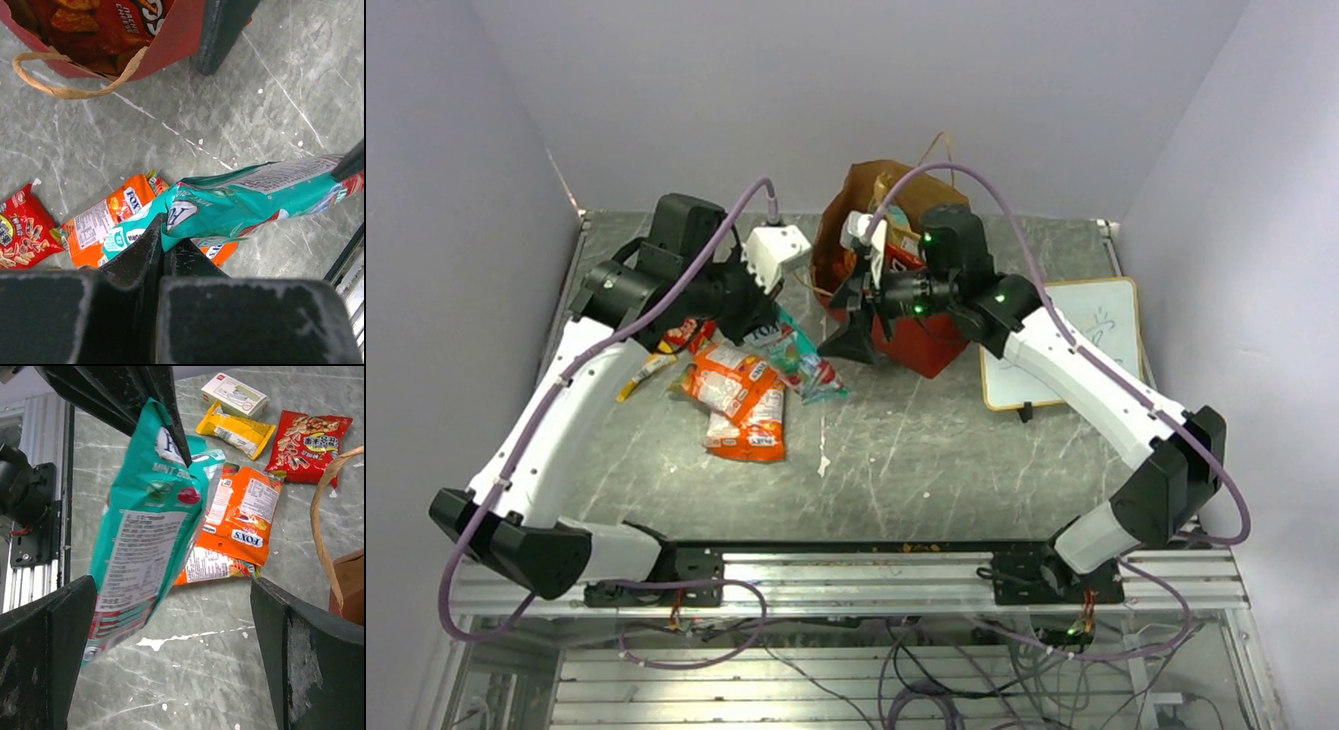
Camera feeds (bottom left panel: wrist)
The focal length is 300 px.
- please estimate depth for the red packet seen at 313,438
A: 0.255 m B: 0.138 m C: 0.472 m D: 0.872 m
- C
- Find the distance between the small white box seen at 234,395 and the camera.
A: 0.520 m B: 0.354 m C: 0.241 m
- A
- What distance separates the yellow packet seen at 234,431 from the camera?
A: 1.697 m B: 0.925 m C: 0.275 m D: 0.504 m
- D
